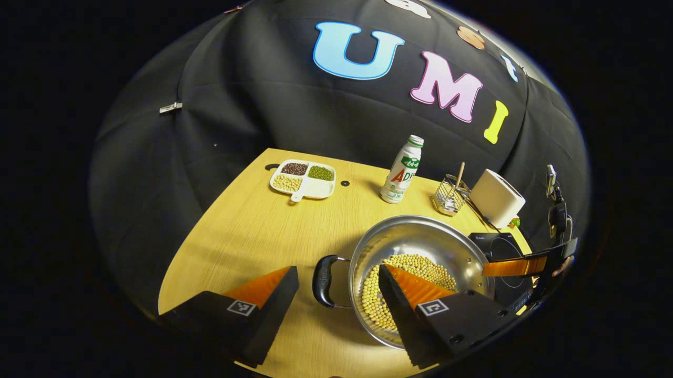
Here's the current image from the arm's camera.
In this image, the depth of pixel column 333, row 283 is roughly 9.2 inches.
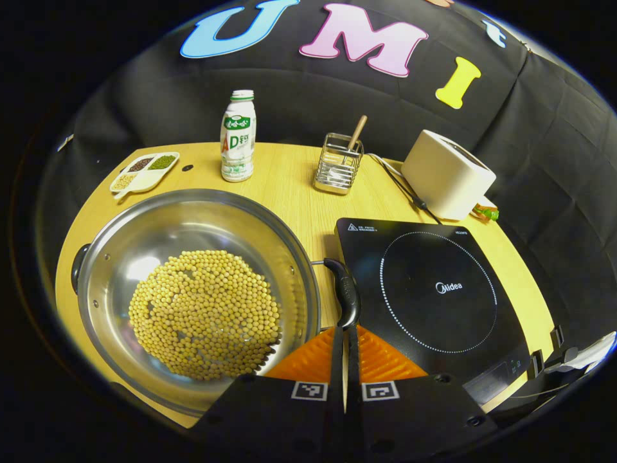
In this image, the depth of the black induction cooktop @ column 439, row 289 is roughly 7.9 inches.
